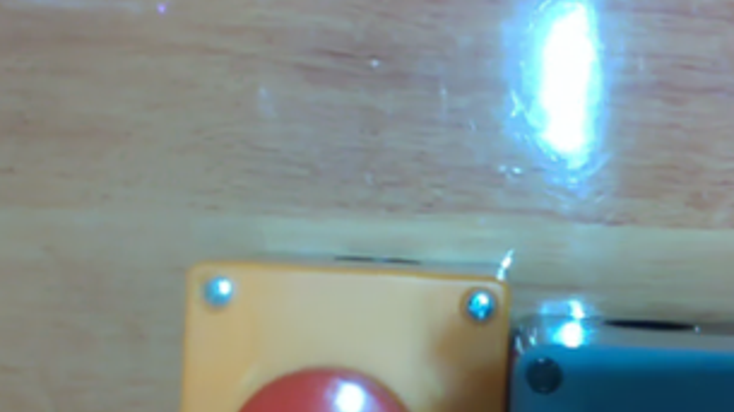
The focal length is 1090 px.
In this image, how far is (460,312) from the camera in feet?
0.78

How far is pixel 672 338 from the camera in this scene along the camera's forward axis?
242 millimetres

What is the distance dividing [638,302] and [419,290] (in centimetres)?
8.5

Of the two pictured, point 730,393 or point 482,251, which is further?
point 482,251

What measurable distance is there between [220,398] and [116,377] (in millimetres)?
82

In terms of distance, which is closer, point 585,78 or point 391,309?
point 391,309

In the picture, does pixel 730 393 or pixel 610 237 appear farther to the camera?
pixel 610 237

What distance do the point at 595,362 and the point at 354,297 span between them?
0.05 meters

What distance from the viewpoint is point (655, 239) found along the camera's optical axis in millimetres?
293

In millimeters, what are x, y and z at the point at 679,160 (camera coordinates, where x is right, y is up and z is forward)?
(85, 13, 292)

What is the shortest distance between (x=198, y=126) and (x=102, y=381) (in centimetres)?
7.7

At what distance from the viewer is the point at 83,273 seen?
31.5cm

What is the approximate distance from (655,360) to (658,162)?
0.08 meters

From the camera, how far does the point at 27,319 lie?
318 millimetres

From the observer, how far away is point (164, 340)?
0.31 meters

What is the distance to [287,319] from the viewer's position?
0.24 meters

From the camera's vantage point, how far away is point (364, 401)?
22.0 centimetres

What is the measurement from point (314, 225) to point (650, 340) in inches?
4.22

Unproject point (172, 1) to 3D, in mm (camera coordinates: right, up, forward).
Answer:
(-53, 56, 312)

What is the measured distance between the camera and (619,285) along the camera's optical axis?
0.966ft

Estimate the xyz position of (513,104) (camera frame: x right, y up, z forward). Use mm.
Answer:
(40, 28, 299)
